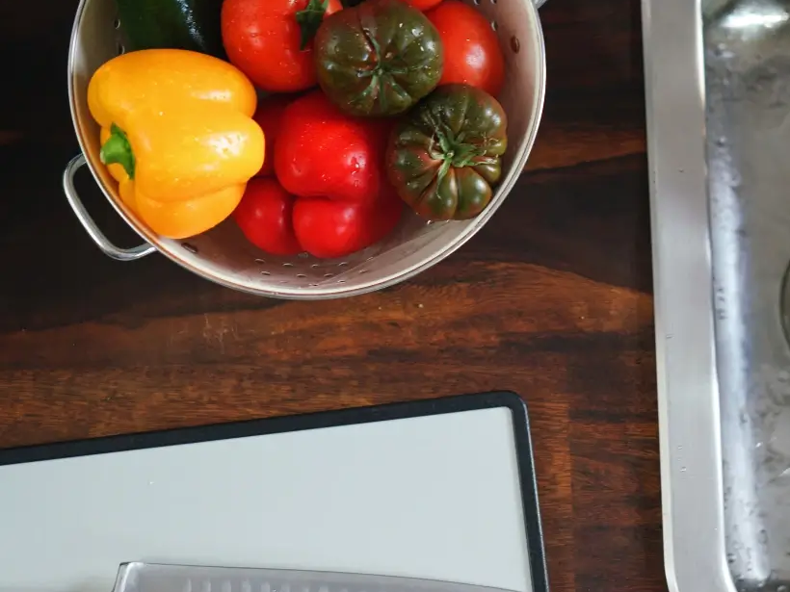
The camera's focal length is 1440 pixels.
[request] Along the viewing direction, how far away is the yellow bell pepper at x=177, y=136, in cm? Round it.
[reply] 68 cm.
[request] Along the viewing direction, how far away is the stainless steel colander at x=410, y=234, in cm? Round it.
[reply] 76 cm.
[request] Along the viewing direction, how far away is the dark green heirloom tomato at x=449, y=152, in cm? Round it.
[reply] 68 cm.
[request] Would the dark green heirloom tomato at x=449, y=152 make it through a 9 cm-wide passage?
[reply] Yes
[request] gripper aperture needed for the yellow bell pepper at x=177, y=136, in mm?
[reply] Just about 90 mm.
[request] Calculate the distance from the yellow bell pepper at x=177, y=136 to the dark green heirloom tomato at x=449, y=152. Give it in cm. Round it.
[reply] It's about 13 cm.
